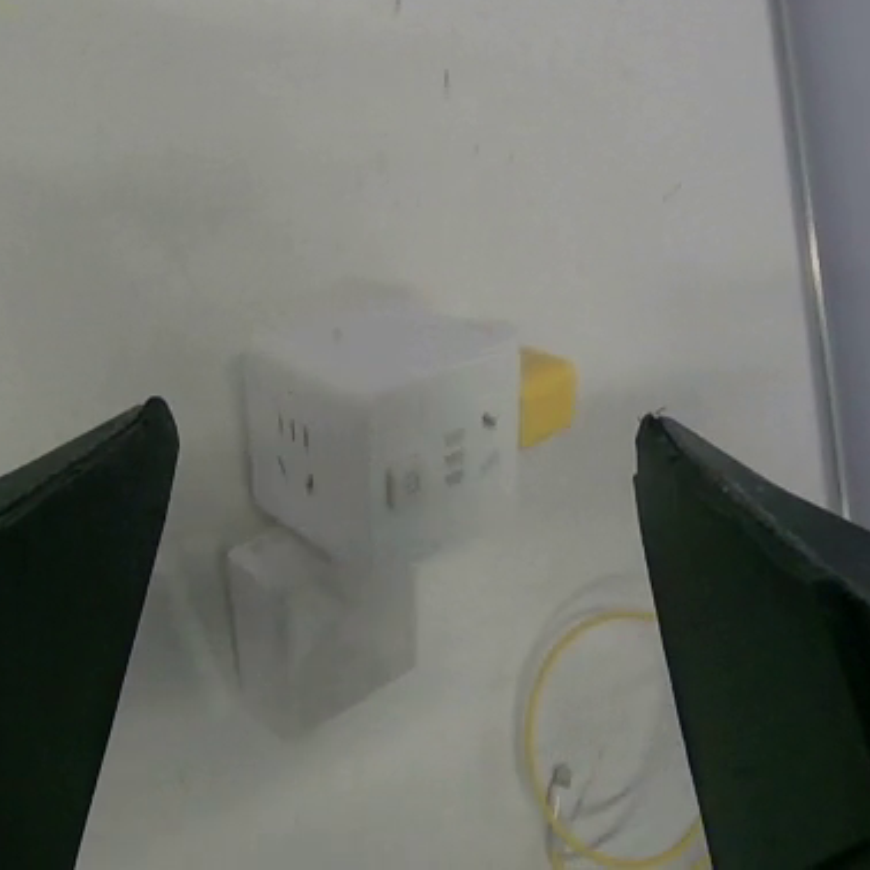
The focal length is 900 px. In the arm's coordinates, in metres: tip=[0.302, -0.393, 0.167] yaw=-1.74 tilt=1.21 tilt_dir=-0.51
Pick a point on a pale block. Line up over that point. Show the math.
Pale block: pixel (316, 629)
Where the gripper would land: (74, 455)
Offset right in the picture ≈ 0.066 m
Offset up in the picture ≈ -0.050 m
Picture right, in the arm's axes = (cos(yaw), sin(yaw)) = (cos(-1.74), sin(-1.74)) = (-0.168, -0.986)
Picture up, in the arm's axes = (-sin(yaw), cos(yaw)) = (0.986, -0.168)
Move = offset right * picture right + offset up * picture up = 0.066 * (-0.168, -0.986) + (-0.050) * (0.986, -0.168) = (-0.060, -0.057) m
Goal = tip + move = (0.302, -0.393) + (-0.060, -0.057) = (0.242, -0.450) m
Distance to move = sqrt((-0.060)^2 + (-0.057)^2) = 0.083 m
Lined up before moving (within 0.02 m)? 0.083 >= 0.02, so no
